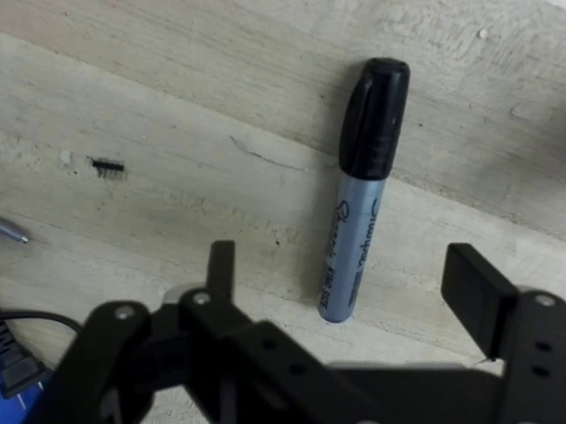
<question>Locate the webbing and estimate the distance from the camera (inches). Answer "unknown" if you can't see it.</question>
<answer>unknown</answer>
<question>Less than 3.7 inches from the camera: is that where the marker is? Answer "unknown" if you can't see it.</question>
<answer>no</answer>
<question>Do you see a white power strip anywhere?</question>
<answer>no</answer>
